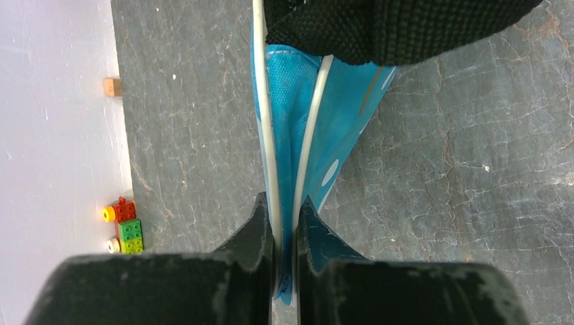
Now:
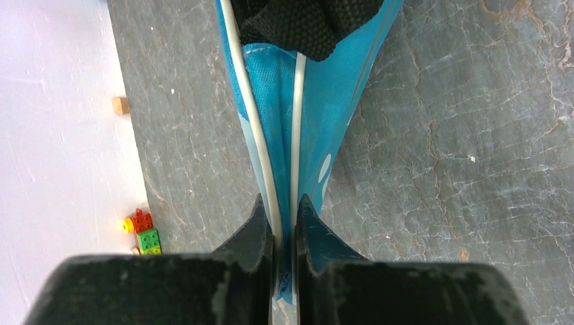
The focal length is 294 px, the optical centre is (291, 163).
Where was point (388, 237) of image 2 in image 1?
[394, 240]
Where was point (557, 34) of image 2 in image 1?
out of view
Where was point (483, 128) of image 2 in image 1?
[500, 140]
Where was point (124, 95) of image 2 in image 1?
[117, 77]
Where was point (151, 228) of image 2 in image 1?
[134, 218]
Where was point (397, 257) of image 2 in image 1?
[400, 260]
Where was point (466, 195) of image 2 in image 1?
[476, 203]
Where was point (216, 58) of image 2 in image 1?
[227, 47]
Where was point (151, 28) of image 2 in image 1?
[157, 8]
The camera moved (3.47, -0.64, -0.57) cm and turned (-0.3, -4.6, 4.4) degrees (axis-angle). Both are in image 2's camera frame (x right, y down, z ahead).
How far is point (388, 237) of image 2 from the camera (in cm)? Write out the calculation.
Match in image 1: (394, 240)
Lens distortion: small
Without the rotation = (394, 240) rotated by (0.3, 4.6, -4.4) degrees = (427, 232)
Parallax in x = 427 - 388 = 39 px
Pixels from centre = 427 - 291 = 136 px
Depth = (focal length × move right - pixels from centre × move ahead) / parallax = (294 × 3.47 - 136 × (-0.57)) / 39 = (1020.18 - (-77.52)) / 39 = 1097.7 / 39 = 28.1 cm
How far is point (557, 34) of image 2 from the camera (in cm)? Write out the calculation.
Match in image 1: out of view, so can't triangulate
Depth by eye ≈ 18.4 cm
